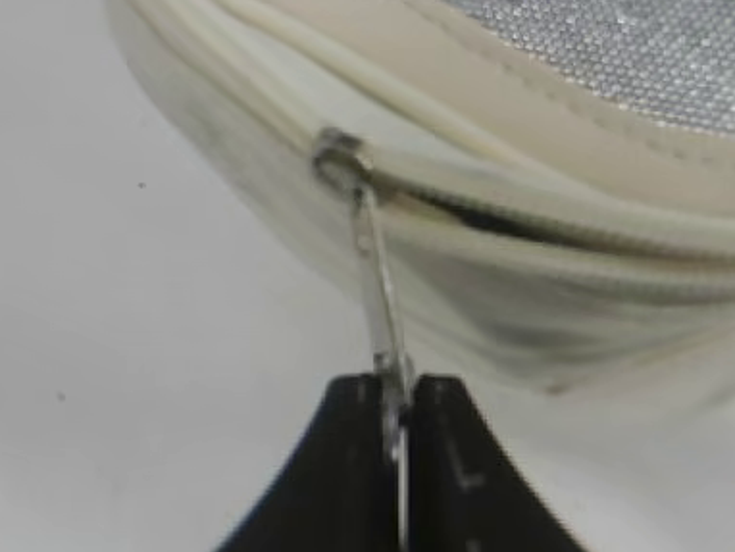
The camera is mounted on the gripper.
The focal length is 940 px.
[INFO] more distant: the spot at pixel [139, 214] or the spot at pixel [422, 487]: the spot at pixel [139, 214]
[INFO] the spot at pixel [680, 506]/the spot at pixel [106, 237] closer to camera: the spot at pixel [680, 506]
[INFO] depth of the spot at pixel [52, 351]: 275 millimetres
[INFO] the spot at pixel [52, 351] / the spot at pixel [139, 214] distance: 46 millimetres
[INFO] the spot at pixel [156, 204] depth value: 286 millimetres
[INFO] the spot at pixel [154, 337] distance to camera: 271 millimetres
